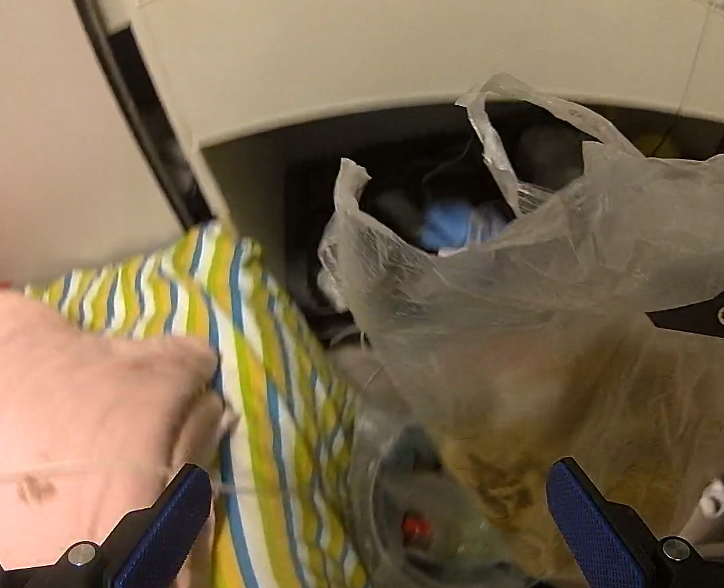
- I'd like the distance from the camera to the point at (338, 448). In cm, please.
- 50.2 cm
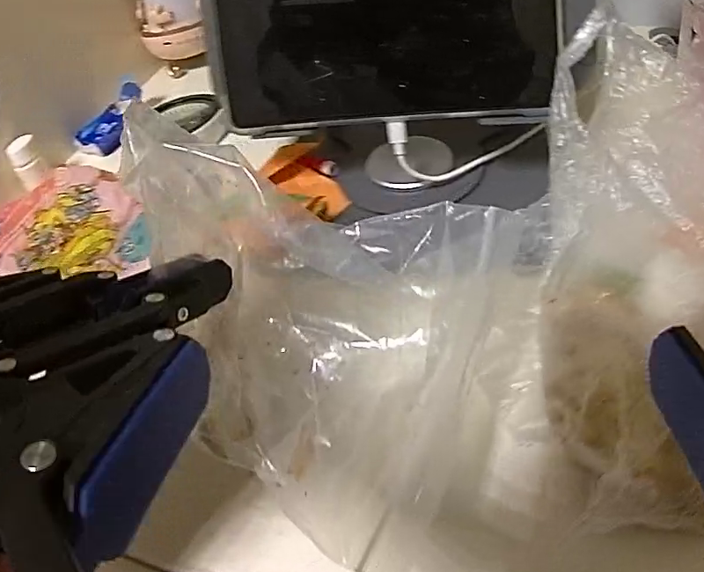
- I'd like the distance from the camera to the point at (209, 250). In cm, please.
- 21.8 cm
